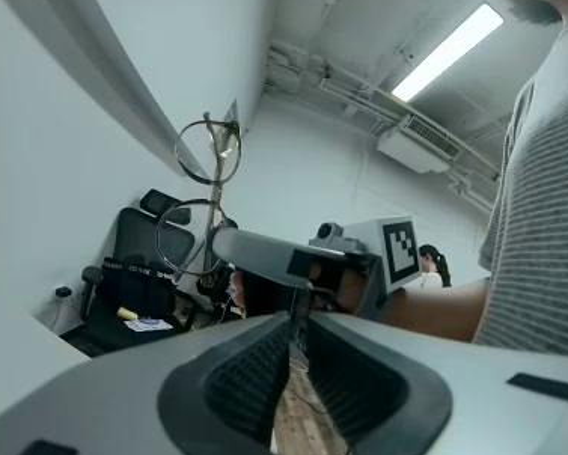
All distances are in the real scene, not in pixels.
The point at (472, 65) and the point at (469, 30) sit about 929 millimetres from each other.
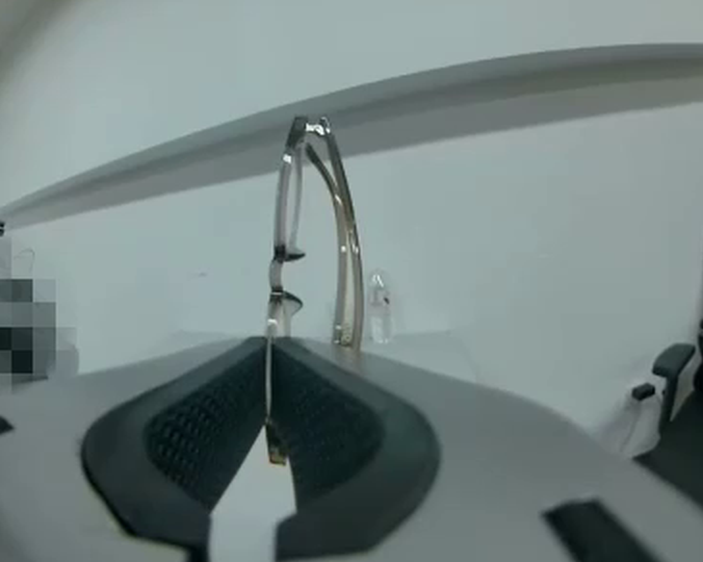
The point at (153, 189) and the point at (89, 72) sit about 866 millimetres from each other.
